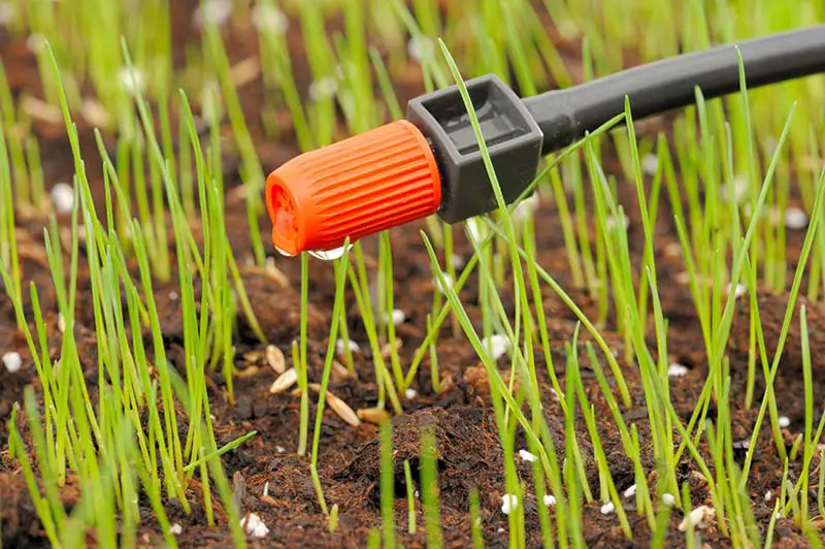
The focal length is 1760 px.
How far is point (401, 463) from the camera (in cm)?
20.7
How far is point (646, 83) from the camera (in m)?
0.210
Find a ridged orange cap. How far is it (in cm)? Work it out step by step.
Position in the image: (353, 190)
Opposite edges: (272, 219), (433, 159)
Span in the image = √((433 - 272)² + (219 - 159)²) = 172 px
True span ≈ 1.9 cm
Depth = focal length × true span / span in the image = 1760 × 1.9 / 172 = 19.4 cm
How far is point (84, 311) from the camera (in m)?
0.242
